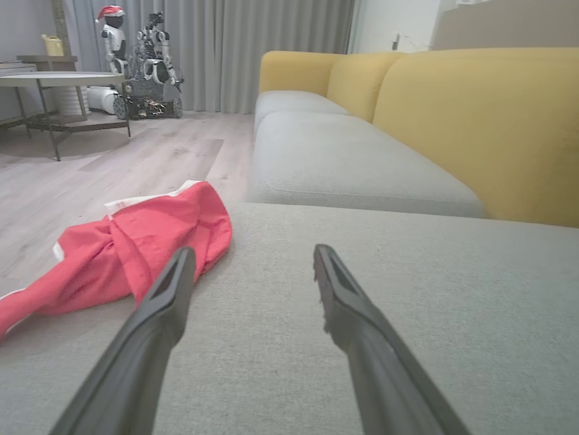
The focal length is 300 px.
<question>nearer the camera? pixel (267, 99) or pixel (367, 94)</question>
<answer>pixel (367, 94)</answer>
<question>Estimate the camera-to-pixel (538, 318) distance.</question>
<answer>1.1ft</answer>
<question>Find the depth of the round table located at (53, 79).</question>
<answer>5.0ft</answer>
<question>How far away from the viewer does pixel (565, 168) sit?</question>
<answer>2.2ft</answer>
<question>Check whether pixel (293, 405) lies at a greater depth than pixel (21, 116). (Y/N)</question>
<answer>N</answer>
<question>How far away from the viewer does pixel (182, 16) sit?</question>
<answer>10.5ft</answer>
